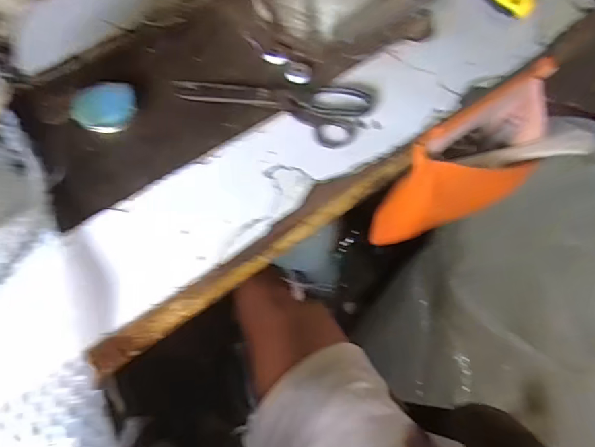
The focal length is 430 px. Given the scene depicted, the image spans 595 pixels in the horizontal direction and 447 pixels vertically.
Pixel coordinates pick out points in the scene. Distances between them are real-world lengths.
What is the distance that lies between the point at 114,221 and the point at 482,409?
371 mm

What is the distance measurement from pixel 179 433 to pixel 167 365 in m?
0.14

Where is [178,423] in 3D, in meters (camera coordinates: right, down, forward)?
(-0.247, 0.416, 0.905)

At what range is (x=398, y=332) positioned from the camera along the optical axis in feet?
3.16

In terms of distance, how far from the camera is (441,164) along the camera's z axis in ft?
1.42

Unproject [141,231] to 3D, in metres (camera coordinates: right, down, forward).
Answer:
(-0.130, 0.007, 0.360)

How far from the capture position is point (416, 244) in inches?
44.61

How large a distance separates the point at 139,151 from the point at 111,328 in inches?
6.42

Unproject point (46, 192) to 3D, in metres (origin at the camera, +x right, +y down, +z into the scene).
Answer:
(-0.214, -0.026, 0.372)

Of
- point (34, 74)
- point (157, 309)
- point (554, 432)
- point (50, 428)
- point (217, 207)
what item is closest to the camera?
point (50, 428)

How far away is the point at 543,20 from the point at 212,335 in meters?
0.79

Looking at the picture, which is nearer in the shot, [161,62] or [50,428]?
[50,428]

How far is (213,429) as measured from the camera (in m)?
0.90

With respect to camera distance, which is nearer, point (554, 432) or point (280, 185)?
point (280, 185)

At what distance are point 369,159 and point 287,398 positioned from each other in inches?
11.00

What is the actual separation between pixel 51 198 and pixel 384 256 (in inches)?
36.91

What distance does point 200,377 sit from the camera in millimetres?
923

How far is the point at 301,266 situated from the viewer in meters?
0.51

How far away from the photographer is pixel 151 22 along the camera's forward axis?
0.47 m

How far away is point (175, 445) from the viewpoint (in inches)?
35.19

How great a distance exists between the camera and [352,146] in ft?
1.32

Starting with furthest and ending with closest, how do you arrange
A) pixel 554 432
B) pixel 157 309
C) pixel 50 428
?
pixel 554 432, pixel 157 309, pixel 50 428

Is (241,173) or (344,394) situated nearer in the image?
(241,173)
